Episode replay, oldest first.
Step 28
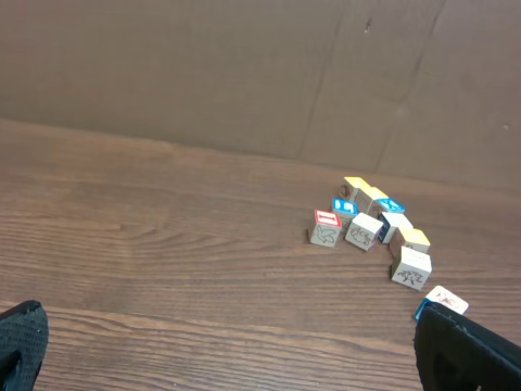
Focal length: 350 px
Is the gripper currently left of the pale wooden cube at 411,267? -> Yep
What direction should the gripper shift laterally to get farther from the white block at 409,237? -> Left
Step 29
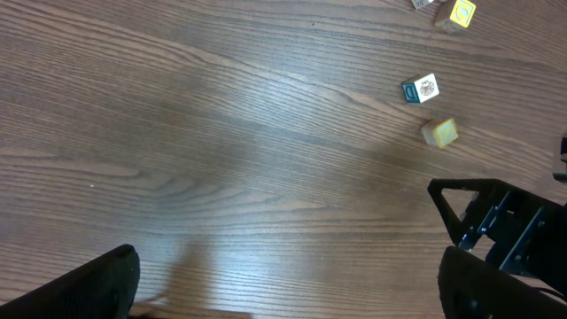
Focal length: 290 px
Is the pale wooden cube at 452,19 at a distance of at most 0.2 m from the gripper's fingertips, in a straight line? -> Nope
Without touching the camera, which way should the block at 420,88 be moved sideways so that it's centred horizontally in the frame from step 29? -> Left
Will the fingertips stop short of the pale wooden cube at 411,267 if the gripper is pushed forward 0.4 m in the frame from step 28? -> Nope
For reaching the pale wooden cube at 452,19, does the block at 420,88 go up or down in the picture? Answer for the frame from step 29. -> Up
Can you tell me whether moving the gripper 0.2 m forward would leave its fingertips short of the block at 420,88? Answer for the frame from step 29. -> Yep
